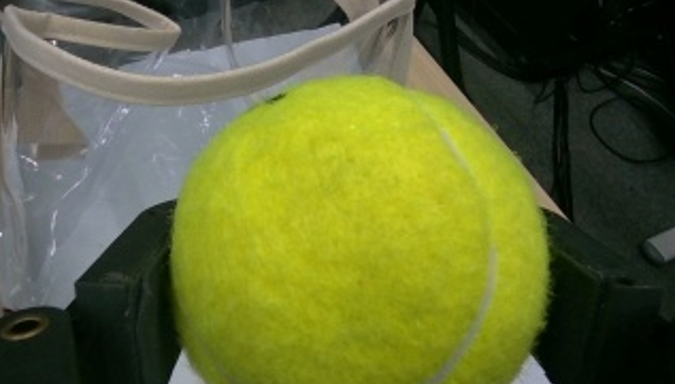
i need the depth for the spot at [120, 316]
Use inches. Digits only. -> 2.6
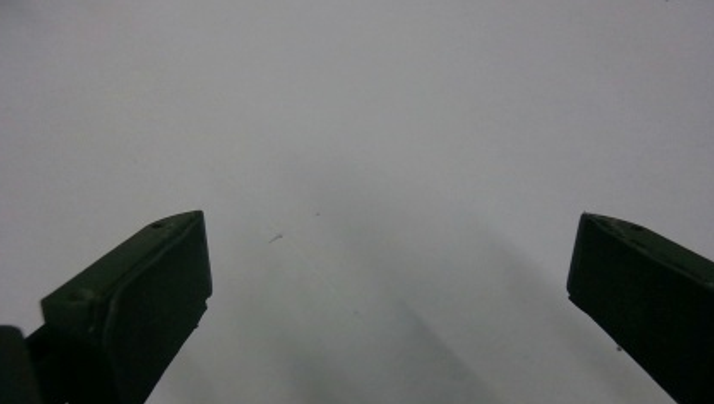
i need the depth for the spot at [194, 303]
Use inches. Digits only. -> 3.2
